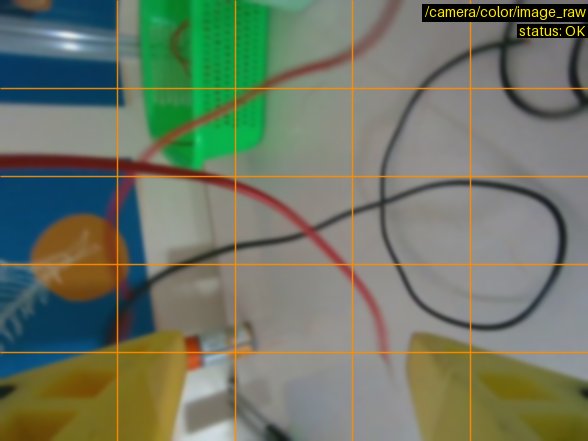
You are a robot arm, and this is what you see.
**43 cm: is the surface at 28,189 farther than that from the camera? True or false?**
true

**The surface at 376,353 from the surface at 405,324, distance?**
5.2 cm

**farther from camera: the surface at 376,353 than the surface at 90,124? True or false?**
false

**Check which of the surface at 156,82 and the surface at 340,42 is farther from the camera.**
the surface at 156,82

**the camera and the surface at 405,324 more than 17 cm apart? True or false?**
true

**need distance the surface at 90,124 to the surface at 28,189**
16.8 cm

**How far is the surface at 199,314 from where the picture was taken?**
75.8 cm

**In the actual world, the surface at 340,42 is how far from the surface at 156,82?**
47.2 cm

